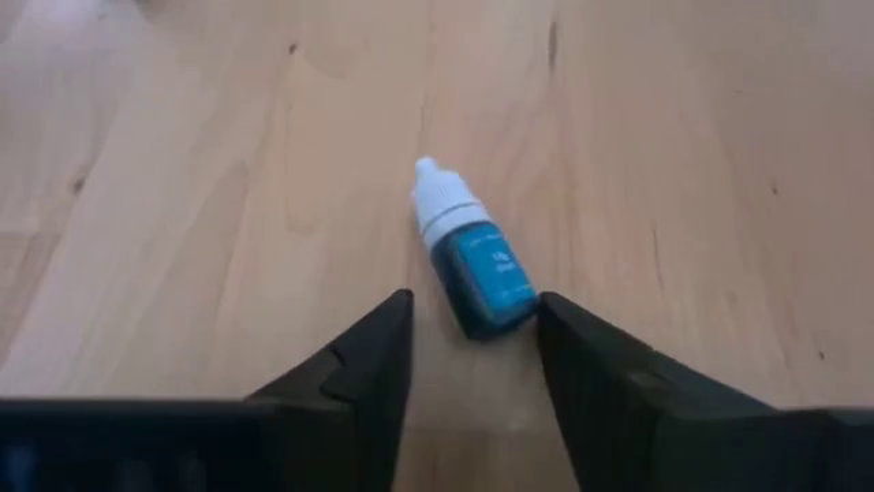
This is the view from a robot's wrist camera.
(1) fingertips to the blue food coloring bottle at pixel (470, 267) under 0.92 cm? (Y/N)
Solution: N
